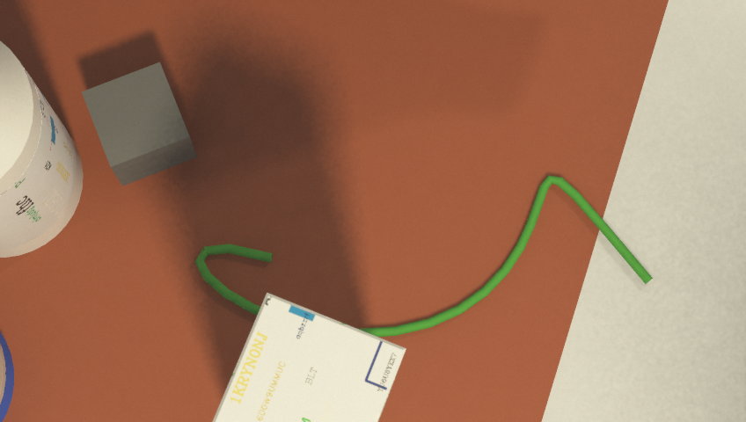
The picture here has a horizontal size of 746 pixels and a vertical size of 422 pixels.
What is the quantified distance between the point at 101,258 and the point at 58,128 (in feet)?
0.206

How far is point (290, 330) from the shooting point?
381mm

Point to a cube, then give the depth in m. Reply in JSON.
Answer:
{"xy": [139, 124], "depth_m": 0.548}

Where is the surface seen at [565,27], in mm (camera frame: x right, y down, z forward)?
(77, -73, 592)

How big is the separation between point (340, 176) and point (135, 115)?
0.273ft

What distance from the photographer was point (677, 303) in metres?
0.570

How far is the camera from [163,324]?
56.3 cm

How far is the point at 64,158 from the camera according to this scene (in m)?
0.536

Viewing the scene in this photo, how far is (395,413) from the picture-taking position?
1.832 ft

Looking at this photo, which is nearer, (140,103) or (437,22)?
(140,103)

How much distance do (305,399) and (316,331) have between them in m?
0.018

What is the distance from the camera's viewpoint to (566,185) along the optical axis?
575 millimetres

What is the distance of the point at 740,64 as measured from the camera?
591 mm

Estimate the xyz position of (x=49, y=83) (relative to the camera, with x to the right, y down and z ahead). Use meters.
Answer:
(-0.127, -0.050, 0.582)

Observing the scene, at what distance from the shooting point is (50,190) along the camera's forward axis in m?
0.528

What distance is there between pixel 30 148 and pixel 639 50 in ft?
0.809
